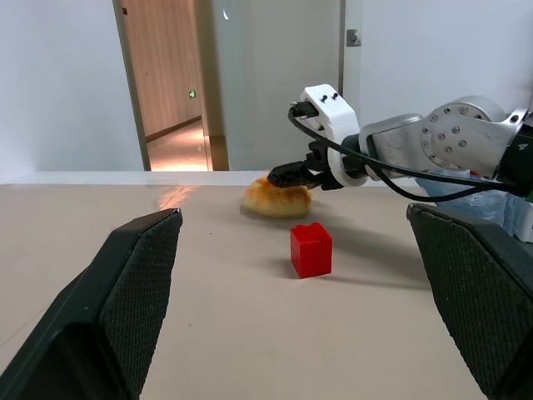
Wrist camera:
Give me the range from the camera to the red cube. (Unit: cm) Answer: 28.9 cm
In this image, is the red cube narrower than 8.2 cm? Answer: Yes
